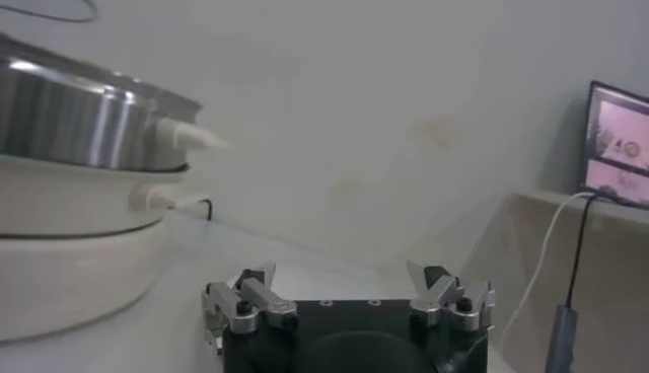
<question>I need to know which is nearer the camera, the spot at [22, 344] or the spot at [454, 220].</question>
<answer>The spot at [22, 344].</answer>
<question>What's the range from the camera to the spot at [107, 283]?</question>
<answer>About 29.2 cm.</answer>
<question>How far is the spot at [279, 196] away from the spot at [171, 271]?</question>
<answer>About 29.3 cm.</answer>
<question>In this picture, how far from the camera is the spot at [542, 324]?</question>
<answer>About 53.5 cm.</answer>
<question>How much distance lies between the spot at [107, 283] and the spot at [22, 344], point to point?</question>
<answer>About 6.8 cm.</answer>
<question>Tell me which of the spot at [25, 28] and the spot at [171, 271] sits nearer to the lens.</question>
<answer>The spot at [171, 271].</answer>
